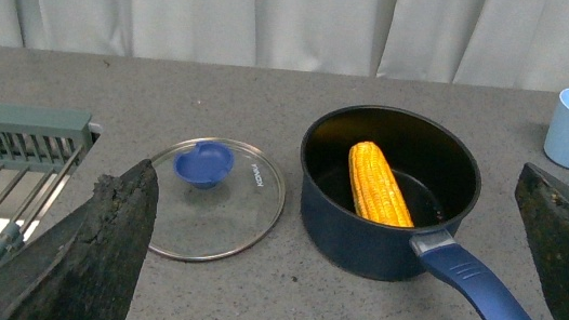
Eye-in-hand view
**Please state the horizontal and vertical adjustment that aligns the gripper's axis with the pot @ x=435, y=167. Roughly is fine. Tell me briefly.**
Go 15 cm right and 24 cm down.

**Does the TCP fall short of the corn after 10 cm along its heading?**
Yes

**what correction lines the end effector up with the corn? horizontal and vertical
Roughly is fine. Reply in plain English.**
7 cm right and 21 cm down to line up with the corn.

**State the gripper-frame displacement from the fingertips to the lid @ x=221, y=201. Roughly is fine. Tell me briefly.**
About 9 cm left, 27 cm down and 27 cm forward.

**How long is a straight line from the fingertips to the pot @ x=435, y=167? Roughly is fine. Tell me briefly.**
41 cm in a straight line.

